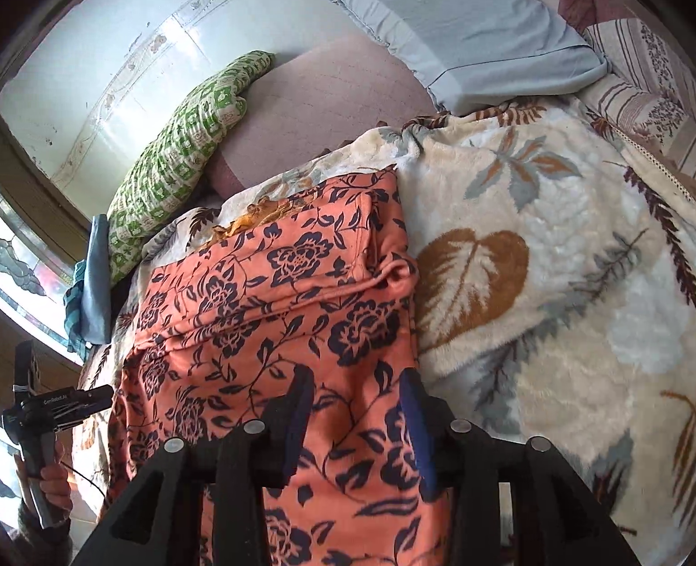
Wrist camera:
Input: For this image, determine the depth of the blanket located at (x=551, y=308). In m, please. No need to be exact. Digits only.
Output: 0.16
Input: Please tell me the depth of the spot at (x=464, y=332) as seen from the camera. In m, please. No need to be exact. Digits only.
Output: 0.19
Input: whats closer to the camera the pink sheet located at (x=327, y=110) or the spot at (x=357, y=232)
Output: spot at (x=357, y=232)
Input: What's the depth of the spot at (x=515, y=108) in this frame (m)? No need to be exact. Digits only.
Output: 0.30
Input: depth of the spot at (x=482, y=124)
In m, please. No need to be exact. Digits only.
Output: 0.32
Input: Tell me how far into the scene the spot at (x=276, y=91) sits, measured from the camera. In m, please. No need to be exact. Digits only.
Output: 0.45
